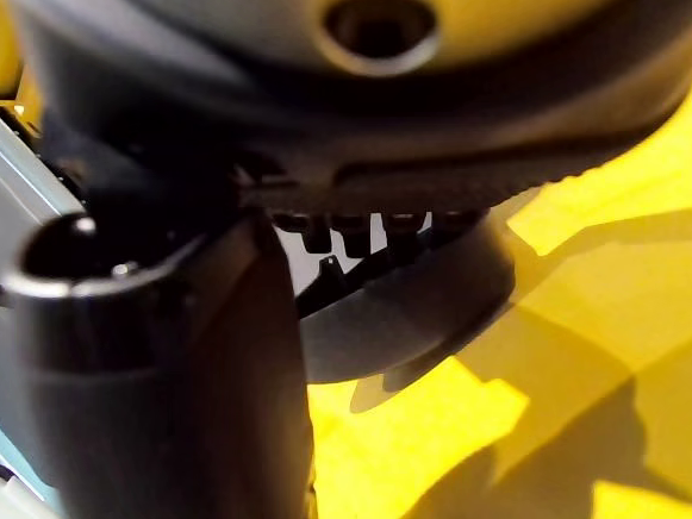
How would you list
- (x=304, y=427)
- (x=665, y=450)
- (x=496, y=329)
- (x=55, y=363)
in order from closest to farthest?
(x=55, y=363), (x=304, y=427), (x=665, y=450), (x=496, y=329)

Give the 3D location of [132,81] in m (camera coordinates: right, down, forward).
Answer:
(-0.028, -0.023, 0.048)

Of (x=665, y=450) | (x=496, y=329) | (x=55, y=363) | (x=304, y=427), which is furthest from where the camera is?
(x=496, y=329)

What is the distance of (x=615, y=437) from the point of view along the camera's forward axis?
4.63 inches

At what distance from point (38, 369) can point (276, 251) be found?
0.04 m

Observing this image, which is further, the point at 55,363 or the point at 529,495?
the point at 529,495

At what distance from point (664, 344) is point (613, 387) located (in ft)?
0.07

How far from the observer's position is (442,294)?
5.35 inches

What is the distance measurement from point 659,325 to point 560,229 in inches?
2.26

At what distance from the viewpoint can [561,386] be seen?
0.437 feet

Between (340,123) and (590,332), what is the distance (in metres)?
0.13

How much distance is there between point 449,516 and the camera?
134 millimetres

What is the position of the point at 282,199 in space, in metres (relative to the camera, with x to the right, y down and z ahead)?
(-0.011, -0.011, 0.066)

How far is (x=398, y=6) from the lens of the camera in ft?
0.14

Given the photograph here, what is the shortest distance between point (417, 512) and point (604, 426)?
0.251 feet

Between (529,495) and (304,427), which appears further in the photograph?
(529,495)

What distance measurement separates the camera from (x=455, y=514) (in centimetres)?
13.4

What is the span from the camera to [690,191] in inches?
5.48

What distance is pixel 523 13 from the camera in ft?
0.14

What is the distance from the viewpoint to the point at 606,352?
0.424ft

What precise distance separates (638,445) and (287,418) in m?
0.12

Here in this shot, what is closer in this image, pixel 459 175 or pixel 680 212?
pixel 459 175

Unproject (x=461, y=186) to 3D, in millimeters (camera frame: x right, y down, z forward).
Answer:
(21, -13, 65)
